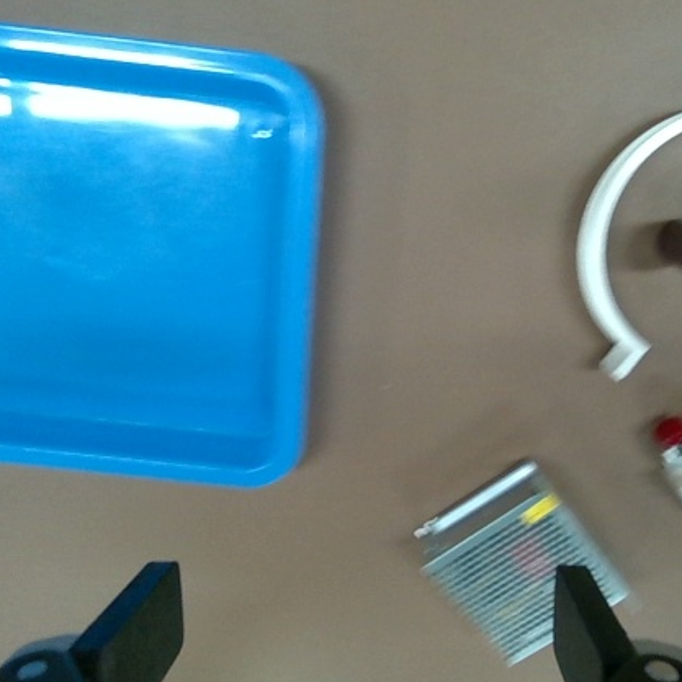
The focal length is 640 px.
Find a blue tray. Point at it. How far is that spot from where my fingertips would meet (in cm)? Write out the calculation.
Where the fingertips would meet: pixel (367, 600), depth ≈ 16.4 cm
Blue tray: pixel (98, 218), depth ≈ 39.2 cm
Ahead = object depth - fingertip depth = 39.2 - 16.4 = 22.8 cm
Right of the fingertips ≈ -18.1 cm
Down from the fingertips ≈ -15.1 cm
Straight-line distance = √(ahead² + right² + down²) = √(22.8² + (-18.1)² + (-15.1)²) = 32.8 cm
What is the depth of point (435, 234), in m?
0.40
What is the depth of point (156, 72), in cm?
34.4
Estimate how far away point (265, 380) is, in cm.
42.7
